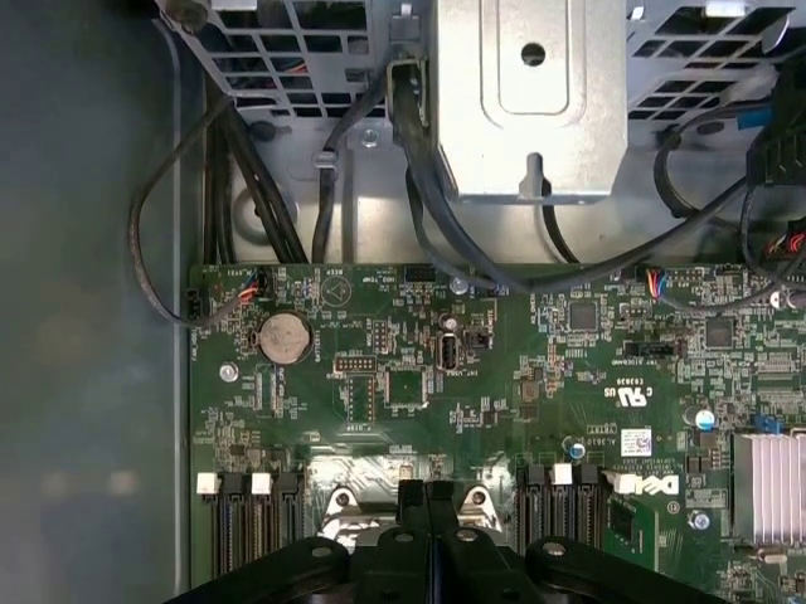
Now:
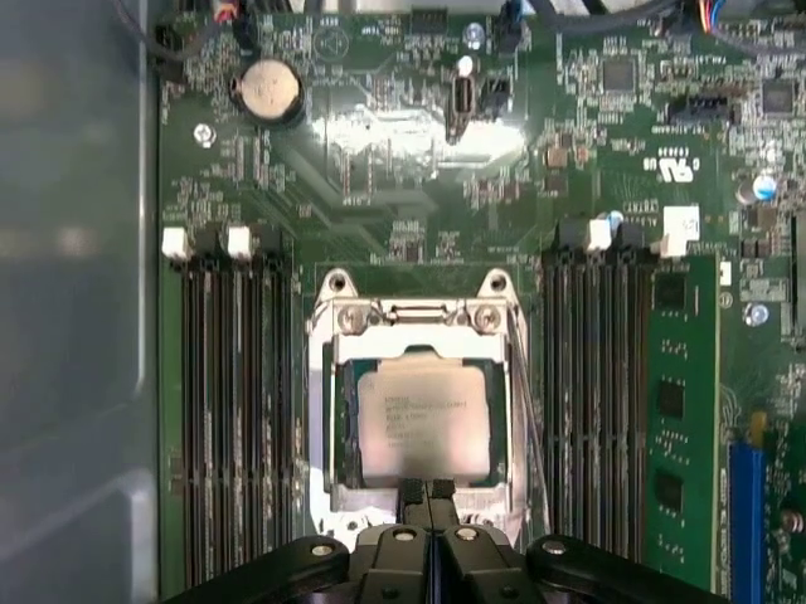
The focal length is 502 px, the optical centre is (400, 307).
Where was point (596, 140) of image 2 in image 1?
[564, 372]
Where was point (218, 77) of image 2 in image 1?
[239, 321]
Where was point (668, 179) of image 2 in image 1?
[625, 404]
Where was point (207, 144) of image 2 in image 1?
[230, 379]
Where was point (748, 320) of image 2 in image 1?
[693, 525]
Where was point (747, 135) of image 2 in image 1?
[693, 365]
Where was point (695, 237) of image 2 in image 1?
[648, 454]
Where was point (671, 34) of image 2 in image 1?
[629, 280]
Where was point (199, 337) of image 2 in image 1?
[226, 546]
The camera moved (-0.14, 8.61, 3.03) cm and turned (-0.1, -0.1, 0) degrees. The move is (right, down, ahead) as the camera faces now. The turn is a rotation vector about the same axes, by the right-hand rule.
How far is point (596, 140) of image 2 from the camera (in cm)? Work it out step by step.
In image 1: (564, 372)
Lens distortion: small
Without the rotation = (564, 372) rotated by (0.1, 0.1, 0) degrees = (565, 371)
Parallax in y = 371 − 140 = 231 px
Pixels from centre = 371 − 307 = 64 px
Depth = (focal length × move down − pixels from centre × move ahead) ÷ parallax = (502 × 8.61 − 64 × 3.03) ÷ 231 = (4322.22 − 193.92) ÷ 231 = 4128.3 ÷ 231 = 17.9 cm
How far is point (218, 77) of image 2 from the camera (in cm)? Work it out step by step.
In image 1: (239, 321)
Lens distortion: small
Without the rotation = (239, 321) rotated by (0.1, 0.1, 0) degrees = (240, 320)
Parallax in y = 320 − 77 = 243 px
Pixels from centre = 320 − 307 = 13 px
Depth = (focal length × move down − pixels from centre × move ahead) ÷ parallax = (502 × 8.61 − 13 × 3.03) ÷ 243 = (4322.22 − 39.39) ÷ 243 = 4282.83 ÷ 243 = 17.6 cm
